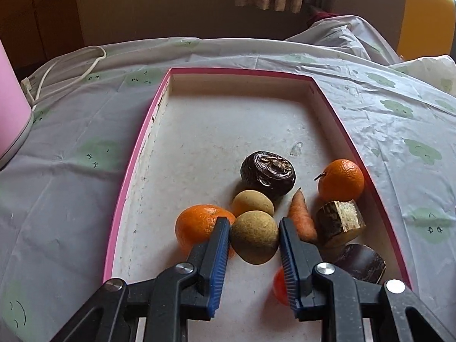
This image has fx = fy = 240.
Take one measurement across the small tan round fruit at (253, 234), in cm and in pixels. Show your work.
Real span ≈ 2.6 cm
Edges: (253, 210), (253, 264)
Span in the image = 264 - 210 = 54 px
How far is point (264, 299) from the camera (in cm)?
13.2
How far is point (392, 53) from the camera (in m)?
0.673
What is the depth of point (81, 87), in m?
0.281
